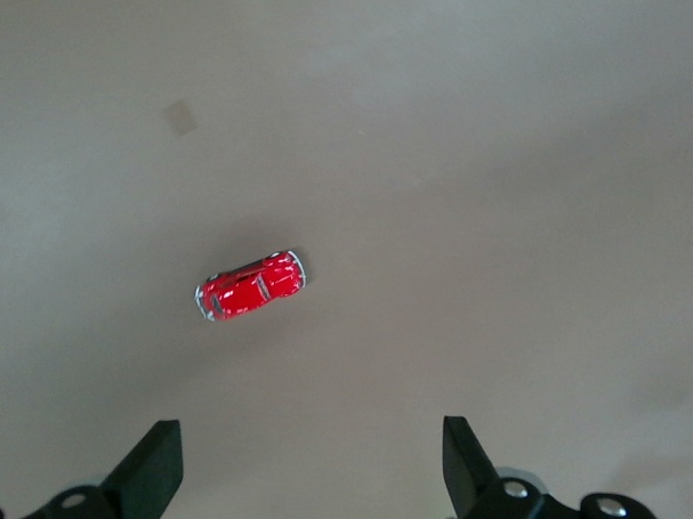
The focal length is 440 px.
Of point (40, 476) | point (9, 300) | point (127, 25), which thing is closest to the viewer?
point (127, 25)

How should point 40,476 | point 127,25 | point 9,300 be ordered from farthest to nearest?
point 40,476 → point 9,300 → point 127,25

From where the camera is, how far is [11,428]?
49.5 centimetres

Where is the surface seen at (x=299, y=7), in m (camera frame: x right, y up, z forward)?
(-0.044, 0.236, 0.411)

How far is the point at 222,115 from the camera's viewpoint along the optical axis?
0.429m

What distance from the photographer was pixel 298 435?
1.781 feet

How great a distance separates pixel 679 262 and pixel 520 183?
0.238m

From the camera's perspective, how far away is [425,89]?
44.5cm

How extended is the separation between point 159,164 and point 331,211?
17.9 cm

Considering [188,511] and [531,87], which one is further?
[188,511]

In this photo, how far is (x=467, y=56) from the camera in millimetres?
441

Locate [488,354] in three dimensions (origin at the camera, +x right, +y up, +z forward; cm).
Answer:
(17.3, -11.6, 54.1)

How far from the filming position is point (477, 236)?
49.6cm

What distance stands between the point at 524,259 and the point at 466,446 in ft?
1.392

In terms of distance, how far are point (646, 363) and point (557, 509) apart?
58.6 cm

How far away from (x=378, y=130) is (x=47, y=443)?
1.690 ft

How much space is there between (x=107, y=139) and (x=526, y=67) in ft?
1.390

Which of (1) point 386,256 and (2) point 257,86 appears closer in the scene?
(2) point 257,86

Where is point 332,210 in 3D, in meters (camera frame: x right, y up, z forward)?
(-0.015, 0.052, 0.469)

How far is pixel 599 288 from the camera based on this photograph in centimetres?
53.3

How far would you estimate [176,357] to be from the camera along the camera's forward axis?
49.5 centimetres

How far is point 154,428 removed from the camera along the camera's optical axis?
15.2 cm

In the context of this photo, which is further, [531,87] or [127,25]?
[531,87]
